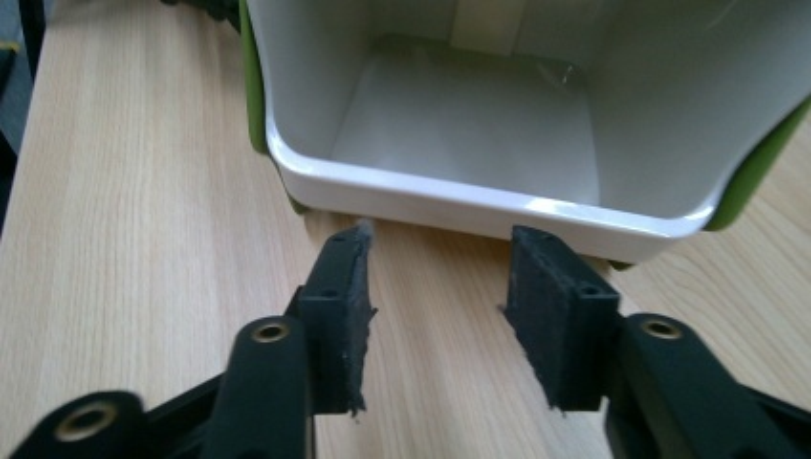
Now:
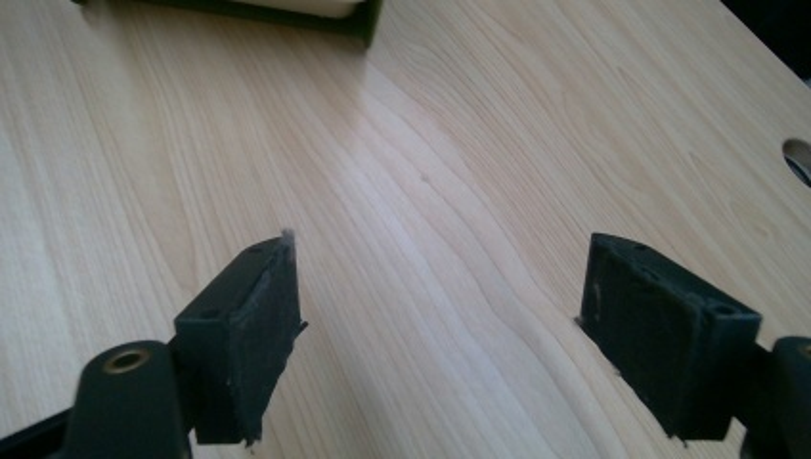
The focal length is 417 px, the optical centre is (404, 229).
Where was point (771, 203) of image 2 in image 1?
out of view
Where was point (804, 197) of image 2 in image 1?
out of view
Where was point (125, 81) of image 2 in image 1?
hidden
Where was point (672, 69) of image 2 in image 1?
out of view
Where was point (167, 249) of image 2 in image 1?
out of view
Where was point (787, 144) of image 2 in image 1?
out of view
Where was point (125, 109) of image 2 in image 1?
hidden
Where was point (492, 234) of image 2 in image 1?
out of view
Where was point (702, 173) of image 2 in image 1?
out of view
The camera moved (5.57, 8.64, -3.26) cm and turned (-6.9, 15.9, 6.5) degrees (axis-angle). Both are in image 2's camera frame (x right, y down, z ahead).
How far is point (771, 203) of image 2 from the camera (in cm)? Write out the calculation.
Match in image 1: out of view, so can't triangulate
Estimated depth ≈ 27.4 cm
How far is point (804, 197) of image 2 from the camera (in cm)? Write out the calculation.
Match in image 1: out of view, so can't triangulate
Estimated depth ≈ 28.6 cm
